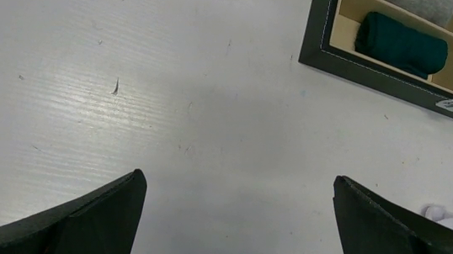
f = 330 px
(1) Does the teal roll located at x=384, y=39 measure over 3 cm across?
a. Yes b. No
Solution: a
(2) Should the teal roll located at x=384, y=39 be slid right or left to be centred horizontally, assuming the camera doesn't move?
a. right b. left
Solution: b
